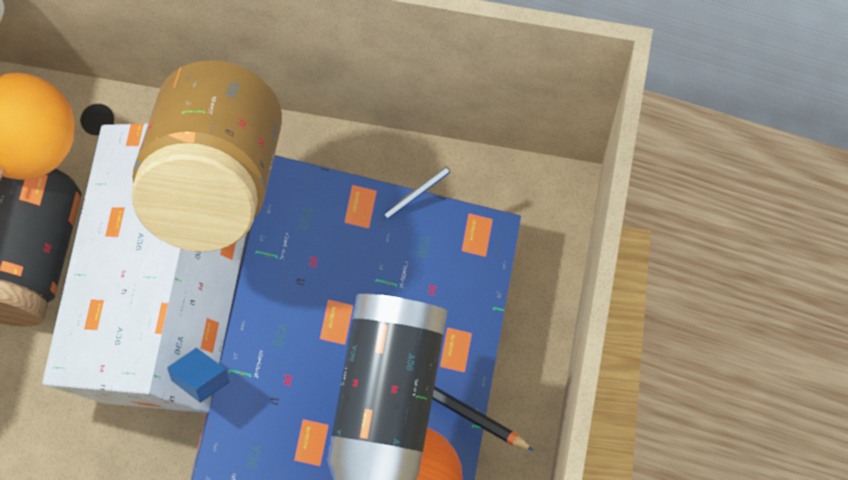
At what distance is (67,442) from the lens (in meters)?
1.223

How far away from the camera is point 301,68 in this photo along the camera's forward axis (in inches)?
48.06

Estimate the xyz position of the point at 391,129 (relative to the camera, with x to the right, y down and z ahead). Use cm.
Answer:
(-2.4, -8.2, 129.6)

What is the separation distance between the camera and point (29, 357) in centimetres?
124.2

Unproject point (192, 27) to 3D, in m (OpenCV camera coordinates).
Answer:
(-0.158, -0.145, 1.188)

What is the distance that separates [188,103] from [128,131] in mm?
141

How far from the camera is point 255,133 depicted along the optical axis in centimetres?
105.8

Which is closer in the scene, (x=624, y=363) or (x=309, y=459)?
(x=309, y=459)

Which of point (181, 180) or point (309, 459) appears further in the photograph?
point (309, 459)

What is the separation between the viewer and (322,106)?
128.1 cm

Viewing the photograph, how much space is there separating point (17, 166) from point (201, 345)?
0.172m

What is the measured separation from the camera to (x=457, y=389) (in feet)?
3.860

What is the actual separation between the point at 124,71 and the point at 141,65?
2.3cm

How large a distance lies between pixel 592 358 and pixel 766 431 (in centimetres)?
26.4

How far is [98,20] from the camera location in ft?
3.958

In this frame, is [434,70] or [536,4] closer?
[434,70]

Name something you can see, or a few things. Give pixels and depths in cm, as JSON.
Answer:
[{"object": "jar", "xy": [206, 156], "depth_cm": 102.1}]

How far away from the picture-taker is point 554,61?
1132 mm
